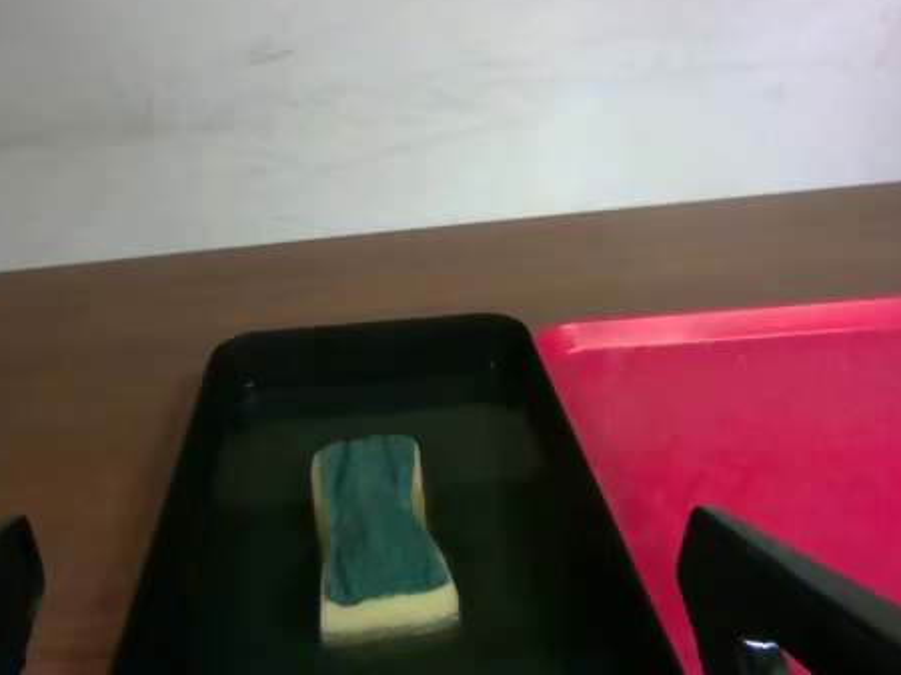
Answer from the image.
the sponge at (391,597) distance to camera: 25.5 cm
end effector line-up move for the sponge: right: 1.1 cm; down: 13.9 cm
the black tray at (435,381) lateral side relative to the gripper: right
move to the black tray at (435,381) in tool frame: right: 4.5 cm; down: 14.4 cm; forward: 27.8 cm
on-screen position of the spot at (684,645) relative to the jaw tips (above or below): below
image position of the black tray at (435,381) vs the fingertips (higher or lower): higher
